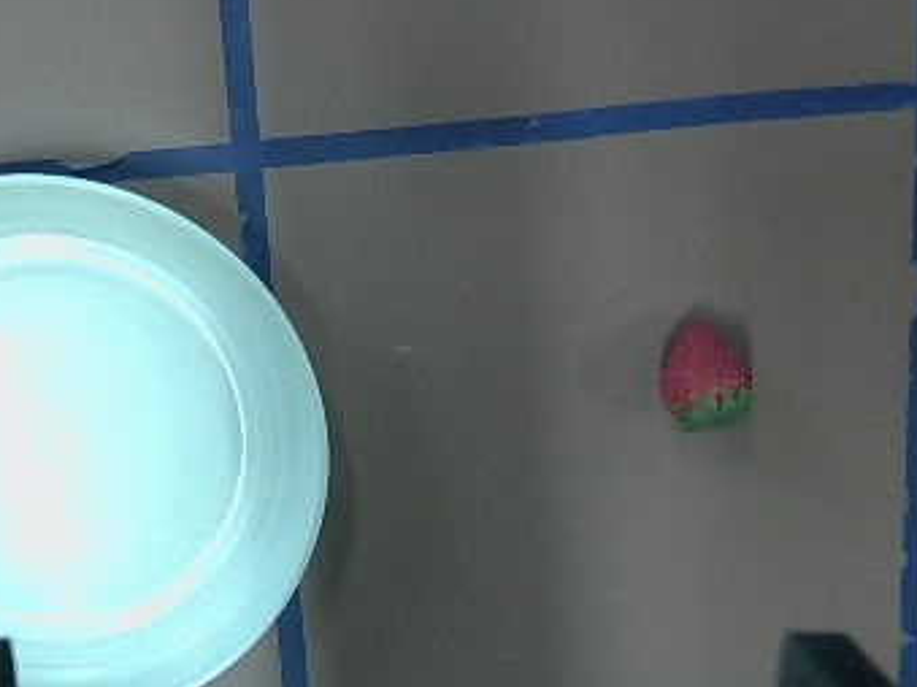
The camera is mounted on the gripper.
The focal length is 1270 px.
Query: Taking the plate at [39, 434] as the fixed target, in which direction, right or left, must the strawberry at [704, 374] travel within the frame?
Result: left
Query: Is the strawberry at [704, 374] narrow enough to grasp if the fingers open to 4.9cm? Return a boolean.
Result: True
